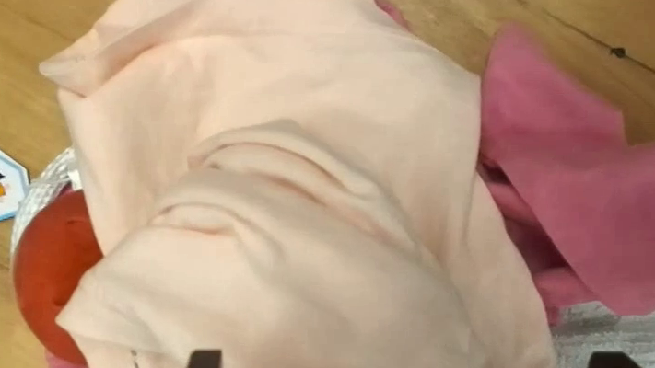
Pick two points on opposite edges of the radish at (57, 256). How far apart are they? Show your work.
Actual size ≈ 7.0 cm
Endpoints: (44, 345), (68, 190)
Size in pixels = √((68 - 44)² + (345 - 190)²) = 157 px
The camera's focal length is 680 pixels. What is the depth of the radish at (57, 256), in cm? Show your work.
Depth = focal length · actual size / size in pixels = 680 · 7.0 / 157 = 30.3 cm
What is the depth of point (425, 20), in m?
0.33
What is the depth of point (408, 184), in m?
0.26
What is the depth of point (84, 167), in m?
0.28
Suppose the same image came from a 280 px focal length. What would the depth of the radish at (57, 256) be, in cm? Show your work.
Depth = focal length · actual size / size in pixels = 280 · 7.0 / 157 = 12.5 cm
